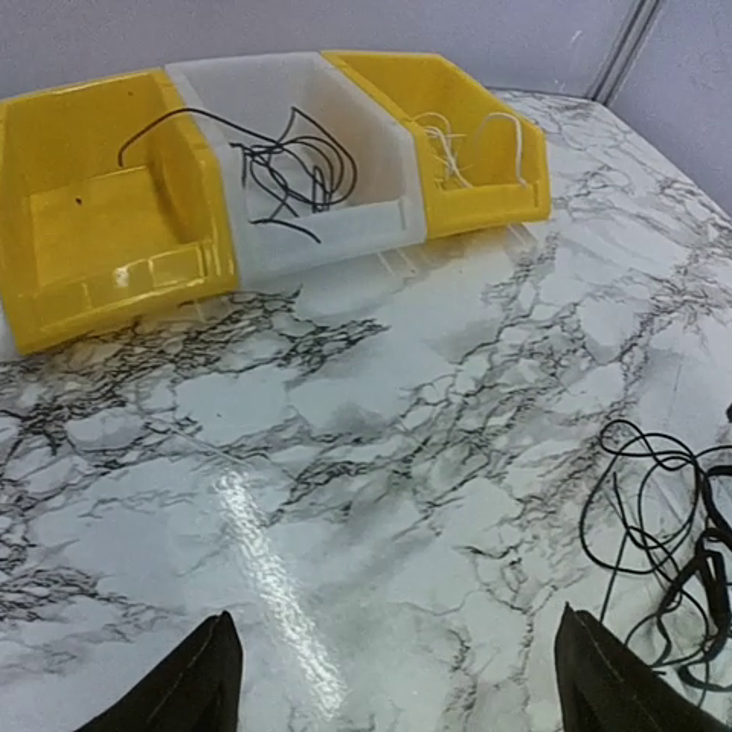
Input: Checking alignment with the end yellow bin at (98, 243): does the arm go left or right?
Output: Left
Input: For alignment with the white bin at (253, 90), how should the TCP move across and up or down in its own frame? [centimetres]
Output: Left 10.6 centimetres, then up 14.1 centimetres
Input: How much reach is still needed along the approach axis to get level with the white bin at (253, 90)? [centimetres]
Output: 32.9 centimetres
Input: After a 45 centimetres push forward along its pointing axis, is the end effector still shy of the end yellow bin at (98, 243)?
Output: No
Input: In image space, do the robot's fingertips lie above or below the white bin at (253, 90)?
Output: Below
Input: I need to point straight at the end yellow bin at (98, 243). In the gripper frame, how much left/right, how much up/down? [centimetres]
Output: Left 18.9 centimetres, then up 4.6 centimetres
